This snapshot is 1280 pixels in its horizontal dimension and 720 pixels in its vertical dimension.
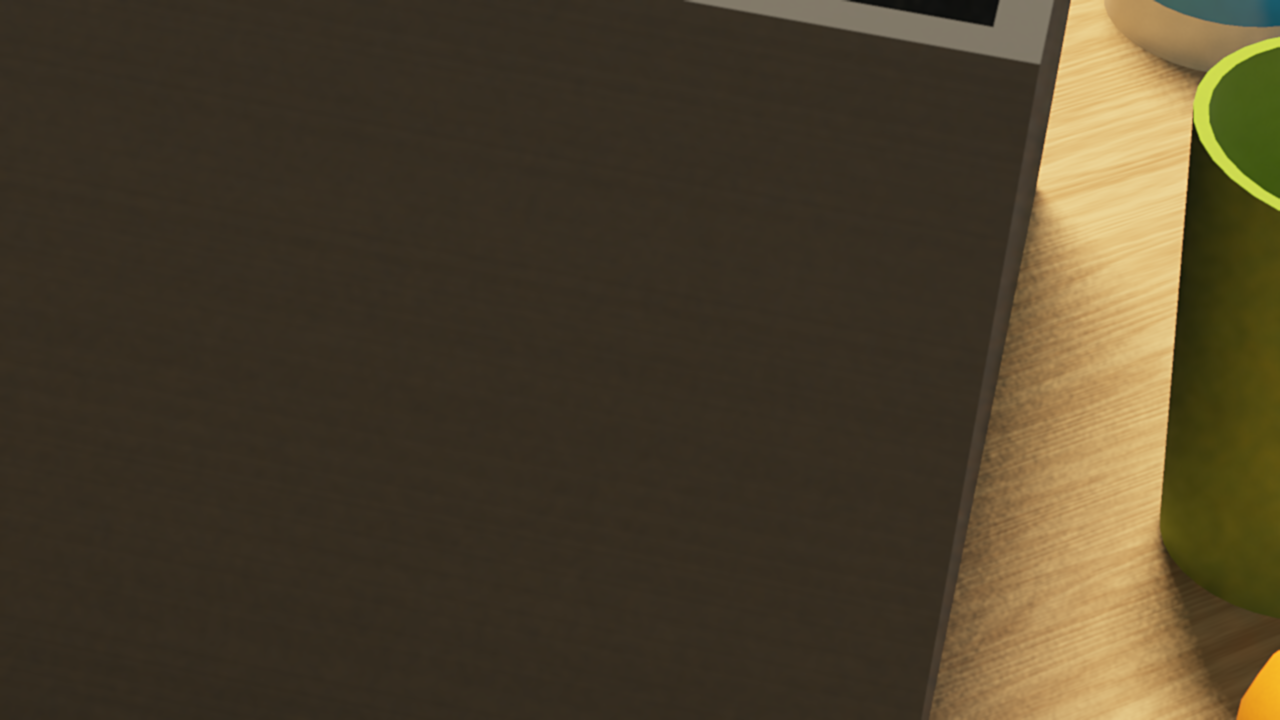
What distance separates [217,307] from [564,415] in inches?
2.27

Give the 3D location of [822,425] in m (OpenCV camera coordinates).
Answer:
(0.028, 0.010, 0.555)

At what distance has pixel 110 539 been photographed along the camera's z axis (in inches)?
23.61

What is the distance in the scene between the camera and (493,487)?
57.6 cm

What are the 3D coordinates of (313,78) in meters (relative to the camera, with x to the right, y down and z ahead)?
(-0.049, -0.042, 0.536)

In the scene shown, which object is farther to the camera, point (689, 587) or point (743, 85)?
point (689, 587)

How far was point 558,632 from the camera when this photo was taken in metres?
0.59

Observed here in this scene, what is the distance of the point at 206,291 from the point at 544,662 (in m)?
0.09

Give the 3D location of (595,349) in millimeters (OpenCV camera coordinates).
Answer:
(-7, -2, 556)

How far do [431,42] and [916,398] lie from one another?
0.305 ft

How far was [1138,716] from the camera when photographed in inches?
28.67

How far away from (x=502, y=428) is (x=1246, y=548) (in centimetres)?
23.4

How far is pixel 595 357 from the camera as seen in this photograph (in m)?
0.56

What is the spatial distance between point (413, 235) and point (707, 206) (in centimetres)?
4.7

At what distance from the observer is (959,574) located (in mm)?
759

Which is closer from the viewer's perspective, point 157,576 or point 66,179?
point 66,179

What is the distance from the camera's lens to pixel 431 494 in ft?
1.90

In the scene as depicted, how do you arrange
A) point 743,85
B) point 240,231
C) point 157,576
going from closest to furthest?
point 743,85
point 240,231
point 157,576

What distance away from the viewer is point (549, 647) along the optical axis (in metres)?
0.59

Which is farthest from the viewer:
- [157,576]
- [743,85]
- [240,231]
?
[157,576]

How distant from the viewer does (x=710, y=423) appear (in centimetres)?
56.0

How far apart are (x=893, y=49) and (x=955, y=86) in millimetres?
11
